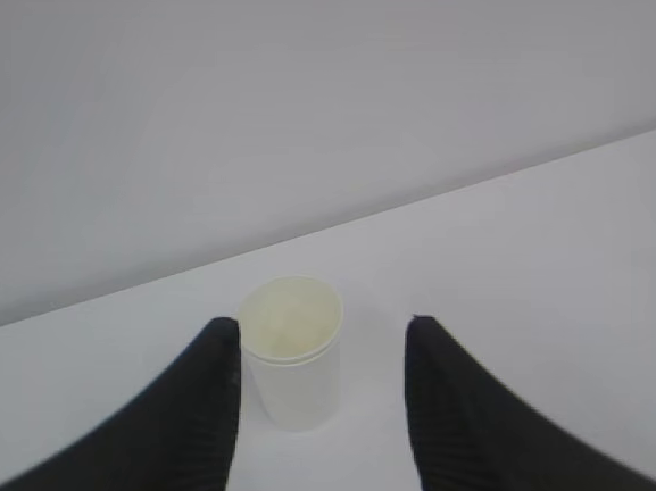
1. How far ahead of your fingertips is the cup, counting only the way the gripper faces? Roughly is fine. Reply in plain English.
23 cm ahead.
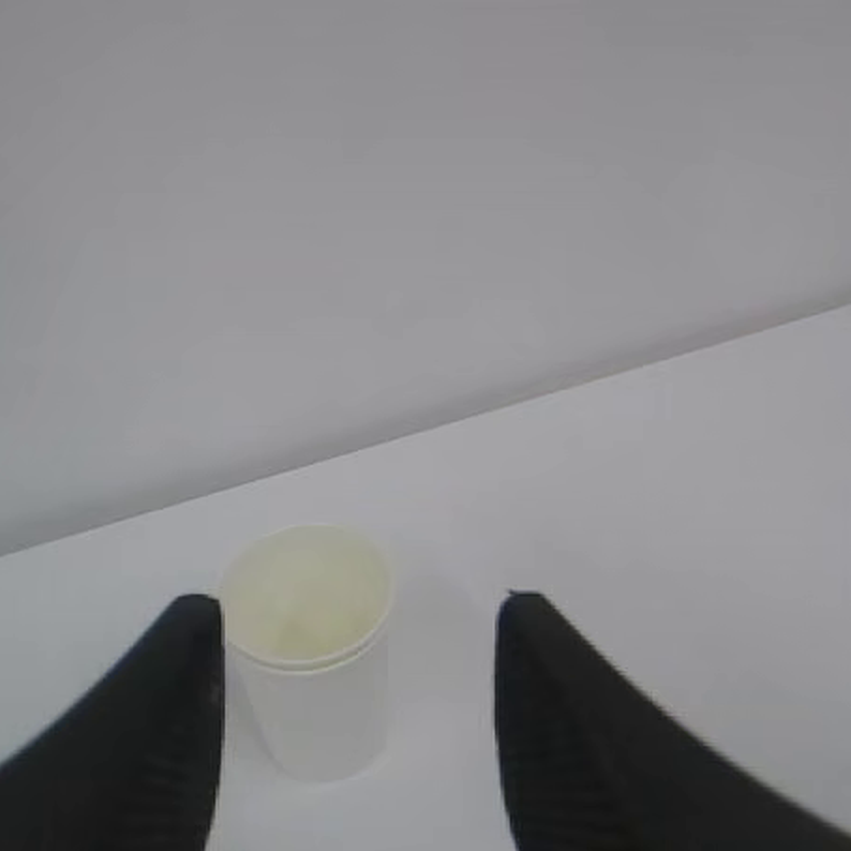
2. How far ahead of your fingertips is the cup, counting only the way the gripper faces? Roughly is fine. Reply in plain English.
23 cm ahead.
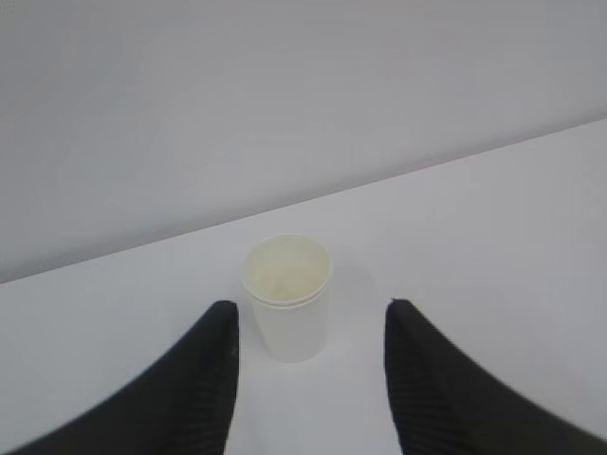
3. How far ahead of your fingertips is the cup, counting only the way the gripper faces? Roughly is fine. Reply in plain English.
24 cm ahead.
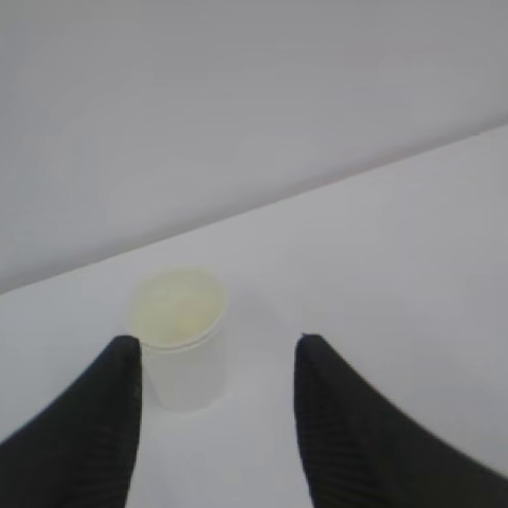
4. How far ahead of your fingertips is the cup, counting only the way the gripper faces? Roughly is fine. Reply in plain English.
22 cm ahead.
